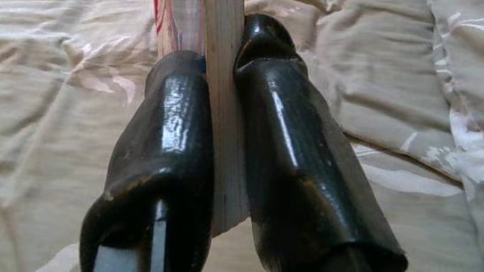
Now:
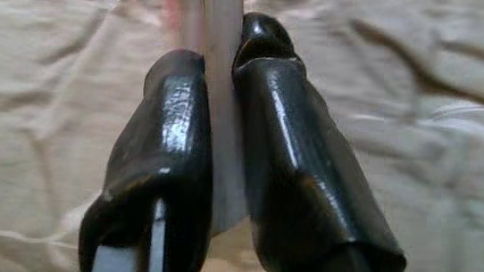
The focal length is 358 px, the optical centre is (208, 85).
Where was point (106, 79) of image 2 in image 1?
[64, 146]
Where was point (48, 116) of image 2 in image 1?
[12, 184]
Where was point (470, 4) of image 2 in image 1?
[368, 58]
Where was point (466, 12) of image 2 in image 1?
[365, 66]
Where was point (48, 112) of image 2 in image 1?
[12, 181]
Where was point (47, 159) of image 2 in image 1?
[13, 224]
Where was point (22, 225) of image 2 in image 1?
out of view
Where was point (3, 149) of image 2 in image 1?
out of view
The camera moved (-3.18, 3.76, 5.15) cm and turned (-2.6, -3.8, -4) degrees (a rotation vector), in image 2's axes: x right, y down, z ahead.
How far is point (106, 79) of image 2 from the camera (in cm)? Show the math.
Same point in image 1: (64, 146)
Lens distortion: small
With the camera's turn undone = (64, 146) rotated by (2.6, 3.8, 4) degrees = (88, 119)
Parallax in y = 119 - 79 = 40 px
Pixels from centre = 119 - 85 = 34 px
Depth = (focal length · move down - pixels from centre · move ahead) / parallax = (358 · 3.76 - 34 · 5.15) / 40 = (1346.08 - 175.1) / 40 = 1170.98 / 40 = 29.3 cm
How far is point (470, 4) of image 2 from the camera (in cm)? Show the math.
Same point in image 1: (368, 58)
Lens distortion: small
With the camera's turn undone = (368, 58) rotated by (2.6, 3.8, 4) degrees = (400, 53)
Parallax in x = 400 - 470 = -70 px
Pixels from centre = 400 - 208 = 192 px
Depth = (focal length · move right - pixels from centre · move ahead) / parallax = (358 · (-3.18) - 192 · 5.15) / (-70) = (-1138.44 - 988.8) / (-70) = -2127.24 / (-70) = 30.4 cm
